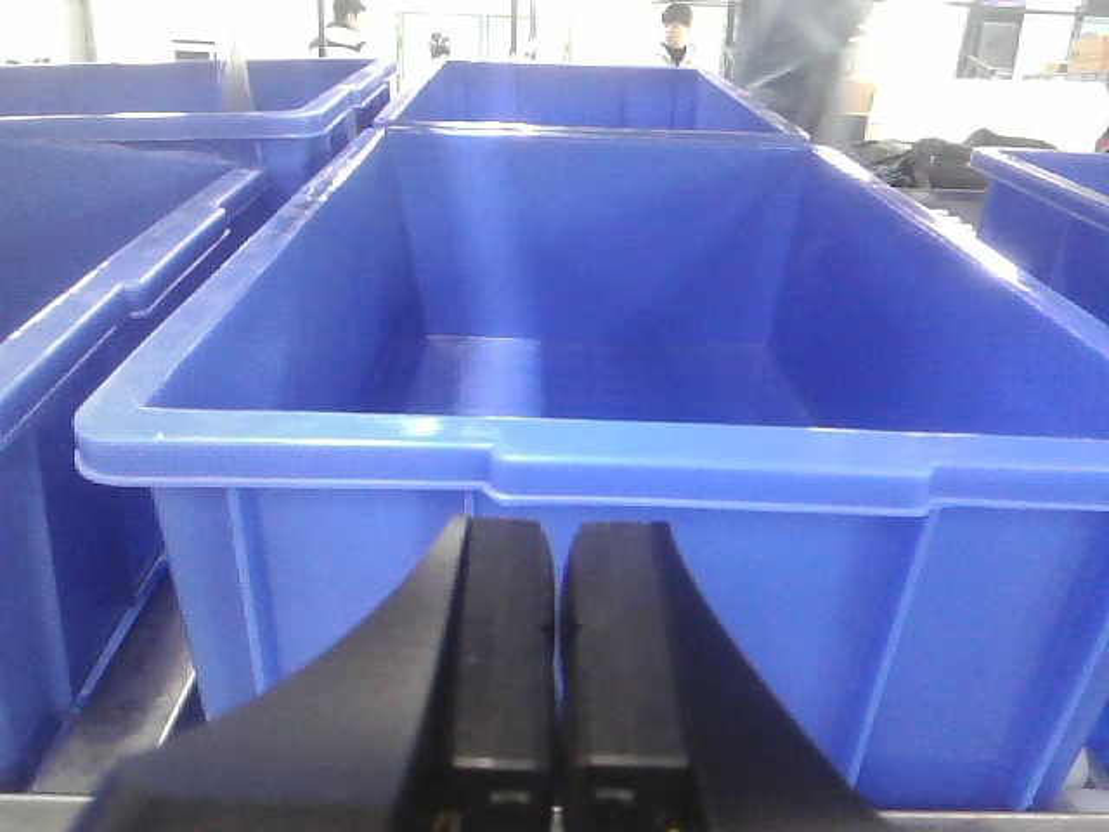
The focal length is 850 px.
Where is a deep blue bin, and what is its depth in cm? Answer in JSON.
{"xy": [475, 94], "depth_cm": 105.5}
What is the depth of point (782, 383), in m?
0.631
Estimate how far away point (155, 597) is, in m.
0.392
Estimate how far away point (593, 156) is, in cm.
63.5
